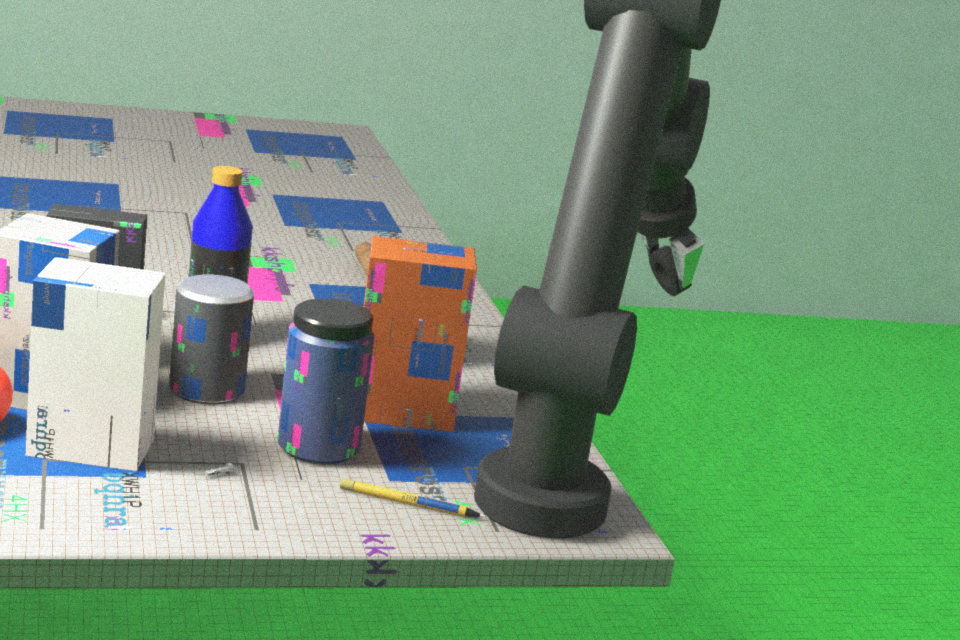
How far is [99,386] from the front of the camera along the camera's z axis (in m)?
1.296

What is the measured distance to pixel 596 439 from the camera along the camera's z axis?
12.008ft

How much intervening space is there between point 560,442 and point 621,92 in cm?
30.1

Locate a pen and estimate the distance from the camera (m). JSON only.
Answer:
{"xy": [408, 498], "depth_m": 1.330}

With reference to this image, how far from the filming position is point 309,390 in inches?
53.41

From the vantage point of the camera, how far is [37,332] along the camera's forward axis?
1.281 m

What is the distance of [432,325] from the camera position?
4.770 feet

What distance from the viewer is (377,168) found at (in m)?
2.405

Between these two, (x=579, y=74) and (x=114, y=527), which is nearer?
(x=114, y=527)

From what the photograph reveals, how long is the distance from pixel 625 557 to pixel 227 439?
0.384 meters

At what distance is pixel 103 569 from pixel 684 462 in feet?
8.353

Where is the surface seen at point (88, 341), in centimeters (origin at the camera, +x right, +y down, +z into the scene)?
(-32.9, 1.8, 128.2)

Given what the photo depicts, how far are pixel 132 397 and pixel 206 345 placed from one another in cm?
16.0

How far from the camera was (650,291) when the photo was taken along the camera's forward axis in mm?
4645

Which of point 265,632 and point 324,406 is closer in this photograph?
point 324,406

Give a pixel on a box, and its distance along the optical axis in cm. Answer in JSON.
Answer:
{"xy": [417, 331], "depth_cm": 145.5}

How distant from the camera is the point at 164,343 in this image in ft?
5.263

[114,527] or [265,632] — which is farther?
[265,632]

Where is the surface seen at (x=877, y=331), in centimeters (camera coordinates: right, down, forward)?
(123.9, 3.6, 475.2)
